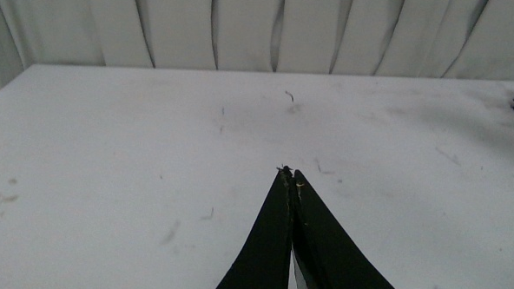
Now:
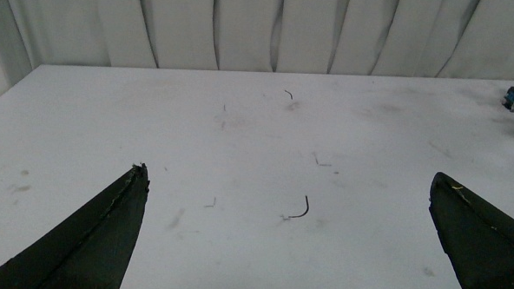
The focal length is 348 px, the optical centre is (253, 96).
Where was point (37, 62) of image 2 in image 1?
[29, 62]
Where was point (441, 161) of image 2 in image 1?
[449, 169]
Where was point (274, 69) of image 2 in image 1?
[275, 70]
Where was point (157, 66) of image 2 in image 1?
[153, 66]
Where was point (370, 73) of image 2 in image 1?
[374, 73]
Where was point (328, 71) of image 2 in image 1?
[330, 72]
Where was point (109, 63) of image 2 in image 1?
[104, 63]
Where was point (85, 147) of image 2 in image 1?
[77, 153]
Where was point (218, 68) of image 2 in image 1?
[216, 68]
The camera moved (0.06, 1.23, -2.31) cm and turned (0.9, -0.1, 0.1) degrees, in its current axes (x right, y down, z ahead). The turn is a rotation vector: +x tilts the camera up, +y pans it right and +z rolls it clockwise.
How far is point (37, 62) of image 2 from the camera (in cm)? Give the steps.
Same point in image 1: (29, 62)
Lens distortion: small
Corrected for the turn = (29, 62) rotated by (-0.9, 0.1, -0.1) degrees = (30, 68)
Disparity in x = 30 - 37 = -7 px, too small to triangulate
Depth: about 69.7 cm
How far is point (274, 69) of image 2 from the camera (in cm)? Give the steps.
Same point in image 1: (275, 70)
Lens distortion: small
Corrected for the turn = (275, 70) rotated by (-0.9, 0.1, -0.1) degrees = (276, 75)
Disparity in y = 75 - 69 = 6 px, too small to triangulate
Depth: about 70.7 cm
